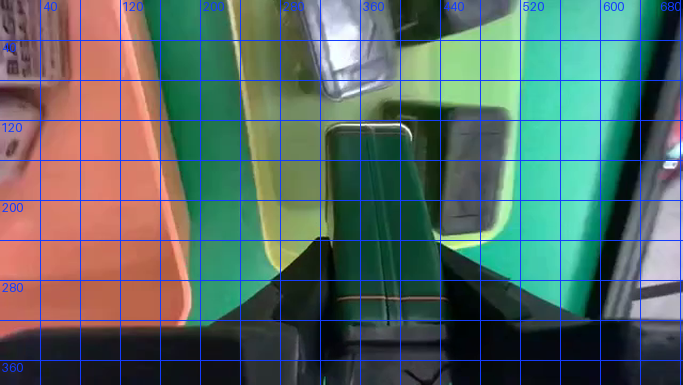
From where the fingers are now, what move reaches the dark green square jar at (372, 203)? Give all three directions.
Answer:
Left by 0.4 centimetres, then up by 2.0 centimetres, then back by 0.8 centimetres
